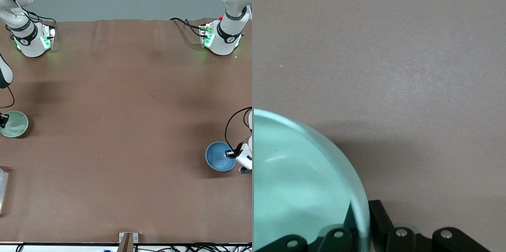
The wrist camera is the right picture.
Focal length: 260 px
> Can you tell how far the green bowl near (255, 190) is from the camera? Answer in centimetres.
Approx. 18.5 centimetres
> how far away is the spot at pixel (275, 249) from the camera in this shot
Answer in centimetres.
Approx. 10.8 centimetres
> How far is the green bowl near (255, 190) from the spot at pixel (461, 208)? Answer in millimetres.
Approx. 146 millimetres
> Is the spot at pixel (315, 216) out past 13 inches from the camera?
Nope
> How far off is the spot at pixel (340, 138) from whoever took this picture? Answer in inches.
Approx. 7.4 inches
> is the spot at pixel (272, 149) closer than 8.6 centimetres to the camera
Nope
